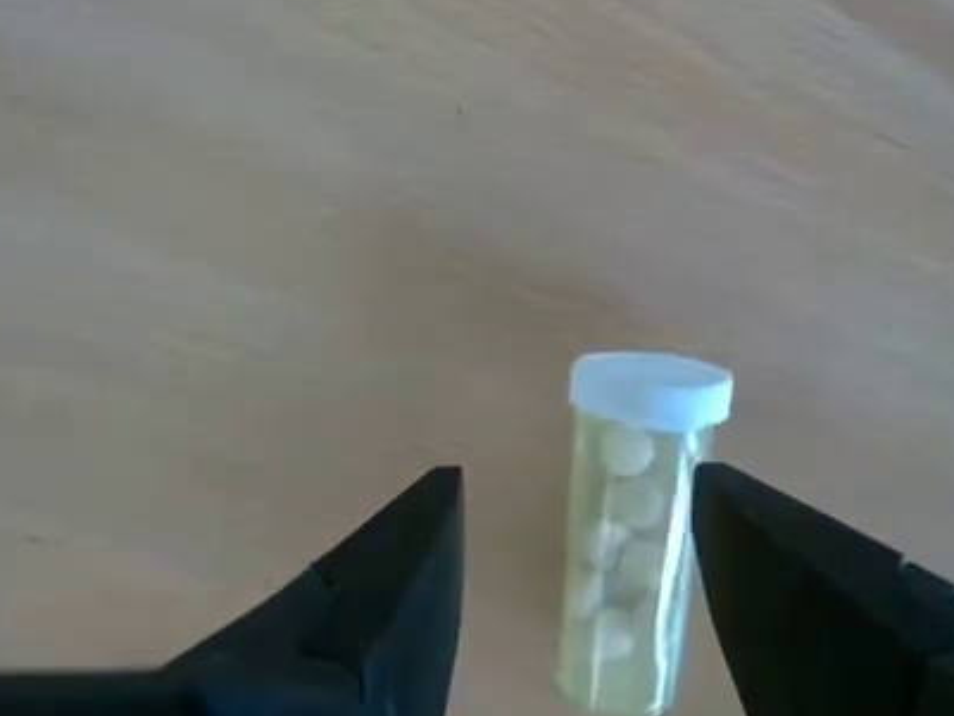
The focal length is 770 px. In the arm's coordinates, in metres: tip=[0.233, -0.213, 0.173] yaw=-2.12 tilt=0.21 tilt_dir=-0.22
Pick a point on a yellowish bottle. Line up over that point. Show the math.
Yellowish bottle: pixel (650, 398)
Going straight down, the gripper lands at: (581, 447)
Offset right in the picture ~ 0.011 m
Offset up in the picture ~ 0.011 m
Picture right, in the arm's axes = (cos(yaw), sin(yaw)) = (cos(-2.12), sin(-2.12)) = (-0.522, -0.853)
Picture up, in the arm's axes = (-sin(yaw), cos(yaw)) = (0.853, -0.522)
Move = offset right * picture right + offset up * picture up = 0.011 * (-0.522, -0.853) + 0.011 * (0.853, -0.522) = (0.004, -0.015) m
Target = tip + move = (0.233, -0.213) + (0.004, -0.015) = (0.237, -0.228) m
Length of the move = sqrt(0.004**2 + (-0.015)**2) = 0.016 m
Lined up to begin with (within 0.02 m)? 0.016 < 0.02, so yes
